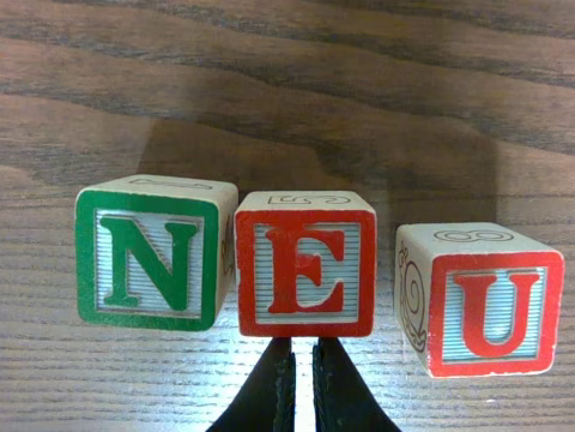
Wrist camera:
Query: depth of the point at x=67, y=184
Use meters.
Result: 0.110 m
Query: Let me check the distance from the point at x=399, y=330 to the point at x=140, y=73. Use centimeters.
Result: 10.4 cm
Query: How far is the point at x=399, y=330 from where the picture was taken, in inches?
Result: 4.6 in
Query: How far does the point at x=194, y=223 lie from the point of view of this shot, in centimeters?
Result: 8.1 cm
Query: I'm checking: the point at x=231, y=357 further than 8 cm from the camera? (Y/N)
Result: Y
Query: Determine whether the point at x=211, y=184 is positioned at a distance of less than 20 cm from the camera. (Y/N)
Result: Y
